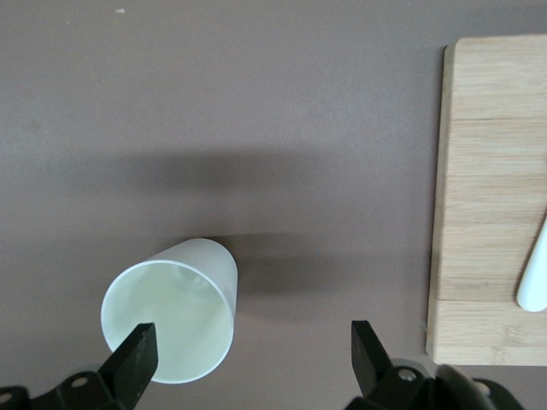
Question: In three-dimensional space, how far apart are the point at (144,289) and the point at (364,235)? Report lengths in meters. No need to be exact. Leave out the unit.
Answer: 0.16

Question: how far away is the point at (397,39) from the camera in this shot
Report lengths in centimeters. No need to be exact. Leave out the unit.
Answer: 23

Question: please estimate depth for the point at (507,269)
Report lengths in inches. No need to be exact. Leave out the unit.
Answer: 9

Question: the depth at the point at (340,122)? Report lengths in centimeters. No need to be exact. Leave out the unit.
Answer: 24

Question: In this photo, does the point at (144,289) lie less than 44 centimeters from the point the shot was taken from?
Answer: yes

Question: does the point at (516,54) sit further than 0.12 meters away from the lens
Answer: yes

